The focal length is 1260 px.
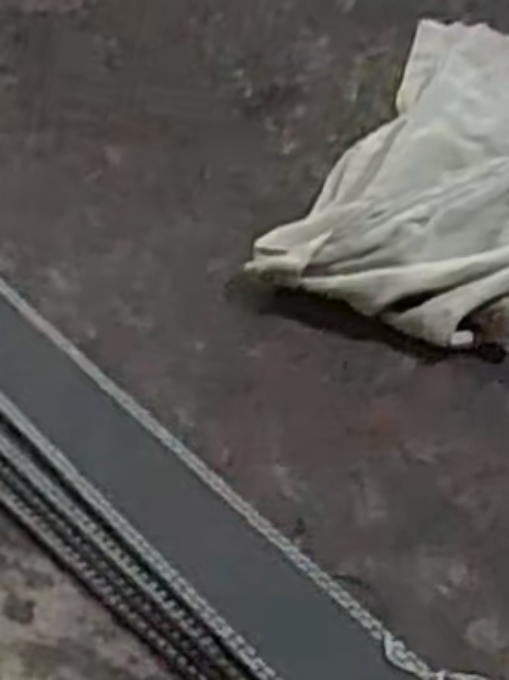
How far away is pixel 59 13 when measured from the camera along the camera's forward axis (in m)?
0.617

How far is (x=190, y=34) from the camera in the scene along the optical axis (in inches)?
23.46

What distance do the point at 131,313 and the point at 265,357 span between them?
2.04 inches

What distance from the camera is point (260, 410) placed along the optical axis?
376 mm

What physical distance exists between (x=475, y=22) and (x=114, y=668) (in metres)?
0.377

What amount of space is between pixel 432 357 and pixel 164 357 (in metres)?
0.084

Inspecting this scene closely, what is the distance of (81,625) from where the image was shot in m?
0.316

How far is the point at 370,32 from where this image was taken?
1.917ft

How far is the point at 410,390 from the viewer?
0.383 metres

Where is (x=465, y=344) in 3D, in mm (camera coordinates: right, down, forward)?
(65, 2, 390)

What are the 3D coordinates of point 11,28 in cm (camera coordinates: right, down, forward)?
(-11.0, -14.1, 59.7)

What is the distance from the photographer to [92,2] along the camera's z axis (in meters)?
0.616

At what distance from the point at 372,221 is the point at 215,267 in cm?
5.6

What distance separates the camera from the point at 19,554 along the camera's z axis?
337 millimetres

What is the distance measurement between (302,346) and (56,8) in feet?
0.959

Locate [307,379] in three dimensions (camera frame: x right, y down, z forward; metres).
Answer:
(0.016, 0.012, 0.387)

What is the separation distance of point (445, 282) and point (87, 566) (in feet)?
0.471

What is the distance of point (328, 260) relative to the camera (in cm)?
40.7
